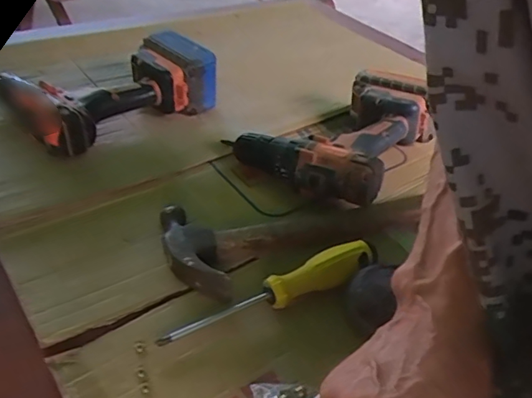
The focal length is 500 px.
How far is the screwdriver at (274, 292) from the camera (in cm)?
42.2
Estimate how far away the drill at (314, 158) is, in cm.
59.0
